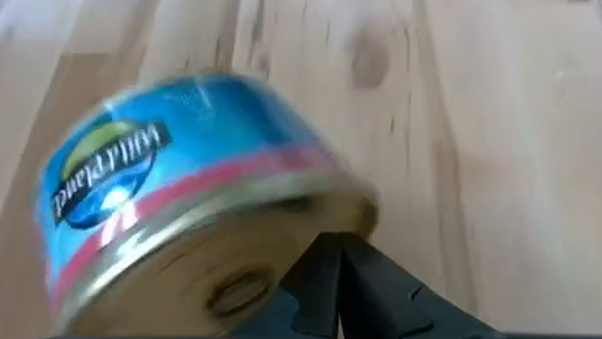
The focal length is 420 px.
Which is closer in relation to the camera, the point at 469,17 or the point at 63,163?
the point at 63,163

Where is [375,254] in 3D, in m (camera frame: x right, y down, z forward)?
(0.016, 0.018, 0.089)

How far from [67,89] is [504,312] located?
211 mm

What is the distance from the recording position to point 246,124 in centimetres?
9.1

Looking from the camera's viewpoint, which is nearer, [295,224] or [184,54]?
[295,224]

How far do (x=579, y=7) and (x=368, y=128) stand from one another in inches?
5.04

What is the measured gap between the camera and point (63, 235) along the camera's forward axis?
0.082 m

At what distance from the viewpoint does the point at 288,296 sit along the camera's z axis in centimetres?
6.9

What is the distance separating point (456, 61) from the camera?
0.196m

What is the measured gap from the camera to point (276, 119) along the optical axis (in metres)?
0.097

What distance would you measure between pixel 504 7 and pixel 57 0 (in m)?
0.237

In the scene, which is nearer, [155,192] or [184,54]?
[155,192]

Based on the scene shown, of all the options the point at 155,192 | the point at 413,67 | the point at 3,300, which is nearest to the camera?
the point at 155,192

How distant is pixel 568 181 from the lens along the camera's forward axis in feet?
0.541

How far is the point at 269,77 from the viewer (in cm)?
19.8

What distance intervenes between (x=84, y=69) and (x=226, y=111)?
151mm

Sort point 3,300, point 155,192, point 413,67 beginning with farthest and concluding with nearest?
point 413,67 > point 3,300 > point 155,192

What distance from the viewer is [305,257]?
0.087 metres

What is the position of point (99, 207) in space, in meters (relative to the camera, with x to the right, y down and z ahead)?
(-0.038, 0.007, 0.080)

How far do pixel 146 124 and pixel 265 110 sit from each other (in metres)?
0.026

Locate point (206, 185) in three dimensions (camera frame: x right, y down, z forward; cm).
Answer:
(-1.8, 0.3, 7.9)

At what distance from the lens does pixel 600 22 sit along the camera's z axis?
0.202m
